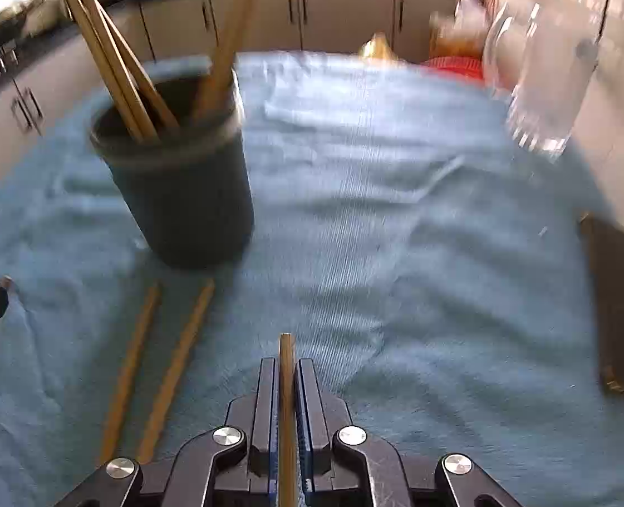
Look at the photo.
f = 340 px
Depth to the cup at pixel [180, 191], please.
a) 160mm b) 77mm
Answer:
a
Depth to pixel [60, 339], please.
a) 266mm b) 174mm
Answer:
b
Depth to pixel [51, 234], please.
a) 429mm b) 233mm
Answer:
b
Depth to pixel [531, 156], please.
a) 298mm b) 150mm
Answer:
a
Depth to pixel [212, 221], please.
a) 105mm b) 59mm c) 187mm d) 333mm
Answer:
c
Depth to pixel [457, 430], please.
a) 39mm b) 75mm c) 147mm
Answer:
c
